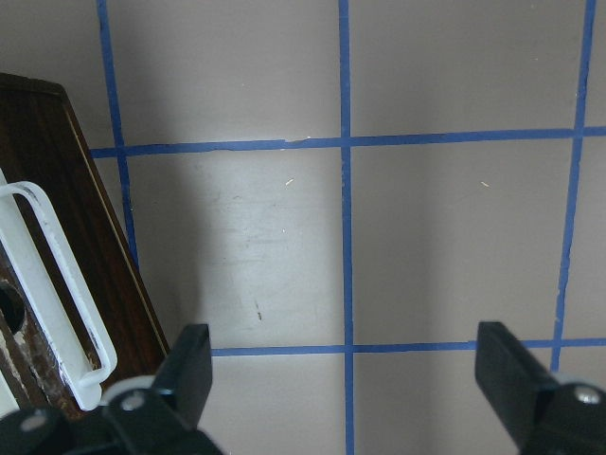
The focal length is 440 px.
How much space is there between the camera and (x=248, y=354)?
1.701ft

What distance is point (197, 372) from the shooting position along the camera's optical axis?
128 mm

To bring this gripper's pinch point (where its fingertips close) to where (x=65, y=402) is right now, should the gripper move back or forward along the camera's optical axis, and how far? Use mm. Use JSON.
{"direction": "forward", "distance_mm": 173}

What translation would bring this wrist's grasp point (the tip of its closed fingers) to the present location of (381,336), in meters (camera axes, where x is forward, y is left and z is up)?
(0.350, -0.070, -0.089)

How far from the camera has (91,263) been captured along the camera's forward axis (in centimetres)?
41.5

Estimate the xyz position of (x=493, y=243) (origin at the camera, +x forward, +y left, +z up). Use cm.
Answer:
(48.1, -19.9, -1.9)

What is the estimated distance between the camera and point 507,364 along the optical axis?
12.2 centimetres

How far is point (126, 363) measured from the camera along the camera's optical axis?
0.424 meters

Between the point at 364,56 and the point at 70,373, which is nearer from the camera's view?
the point at 70,373

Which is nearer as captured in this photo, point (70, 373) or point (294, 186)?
point (70, 373)

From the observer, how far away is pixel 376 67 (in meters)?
0.442

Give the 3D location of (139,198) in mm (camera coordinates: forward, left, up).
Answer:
(477, 184, 29)

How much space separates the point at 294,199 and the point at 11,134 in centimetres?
25.8

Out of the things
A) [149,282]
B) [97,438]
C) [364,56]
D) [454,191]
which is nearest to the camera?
[97,438]

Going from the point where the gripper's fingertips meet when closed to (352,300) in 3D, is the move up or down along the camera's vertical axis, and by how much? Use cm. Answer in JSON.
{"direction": "down", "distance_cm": 4.5}

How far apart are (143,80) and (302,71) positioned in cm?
16.2

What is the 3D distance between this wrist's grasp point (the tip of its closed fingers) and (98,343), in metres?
0.254

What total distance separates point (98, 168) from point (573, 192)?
19.84 inches

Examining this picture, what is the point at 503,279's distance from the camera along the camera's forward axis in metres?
0.490

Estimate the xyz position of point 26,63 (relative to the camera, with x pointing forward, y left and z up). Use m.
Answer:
(0.447, 0.288, 0.164)

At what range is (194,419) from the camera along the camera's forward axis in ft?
0.406

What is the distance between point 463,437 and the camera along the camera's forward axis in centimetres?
53.9

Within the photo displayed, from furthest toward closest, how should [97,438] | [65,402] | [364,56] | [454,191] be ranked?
[454,191] > [364,56] > [65,402] > [97,438]

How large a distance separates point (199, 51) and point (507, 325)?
0.446 metres

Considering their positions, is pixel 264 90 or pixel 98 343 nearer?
pixel 98 343

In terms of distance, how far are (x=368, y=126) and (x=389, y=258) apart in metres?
0.144

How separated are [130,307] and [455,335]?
0.358m
